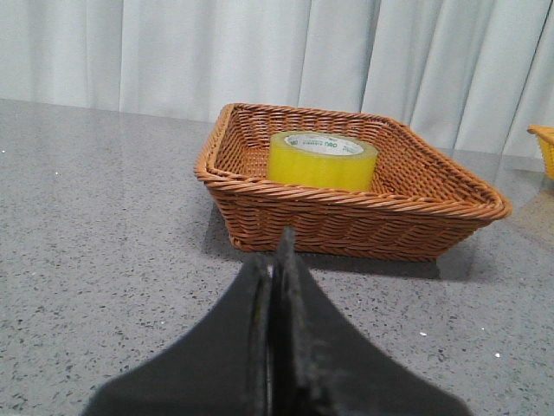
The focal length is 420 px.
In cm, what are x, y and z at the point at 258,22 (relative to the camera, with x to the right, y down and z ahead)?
(-3.3, -28.0, 71.8)

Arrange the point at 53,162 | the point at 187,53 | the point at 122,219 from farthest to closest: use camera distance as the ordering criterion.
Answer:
the point at 187,53, the point at 53,162, the point at 122,219

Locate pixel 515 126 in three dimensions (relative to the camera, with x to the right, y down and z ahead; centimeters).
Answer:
(44.3, -11.7, 79.7)

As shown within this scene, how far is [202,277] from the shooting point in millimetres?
299

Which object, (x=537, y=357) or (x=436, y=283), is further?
(x=436, y=283)

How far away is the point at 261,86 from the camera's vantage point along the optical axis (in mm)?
759

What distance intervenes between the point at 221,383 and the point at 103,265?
268mm

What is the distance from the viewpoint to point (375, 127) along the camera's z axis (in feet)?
1.994

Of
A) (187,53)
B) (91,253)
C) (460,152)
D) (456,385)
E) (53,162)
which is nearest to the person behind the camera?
(456,385)

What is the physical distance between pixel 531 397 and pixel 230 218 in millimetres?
215

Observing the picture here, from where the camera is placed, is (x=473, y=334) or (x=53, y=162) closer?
(x=473, y=334)

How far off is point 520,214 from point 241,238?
1.167ft

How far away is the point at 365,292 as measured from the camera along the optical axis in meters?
0.305

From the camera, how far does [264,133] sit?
1.983 ft

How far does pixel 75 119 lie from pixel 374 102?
0.509 m

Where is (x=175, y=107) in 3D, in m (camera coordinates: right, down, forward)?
(-0.186, -0.148, 0.771)

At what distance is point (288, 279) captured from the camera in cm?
9.8

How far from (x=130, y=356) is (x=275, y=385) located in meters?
0.162

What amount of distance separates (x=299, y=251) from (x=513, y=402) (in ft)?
0.568

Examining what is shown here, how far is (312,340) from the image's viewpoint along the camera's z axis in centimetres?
7.3

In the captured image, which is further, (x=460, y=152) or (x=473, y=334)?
(x=460, y=152)

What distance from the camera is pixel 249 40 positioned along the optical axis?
2.391 ft

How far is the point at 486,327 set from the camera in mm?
283
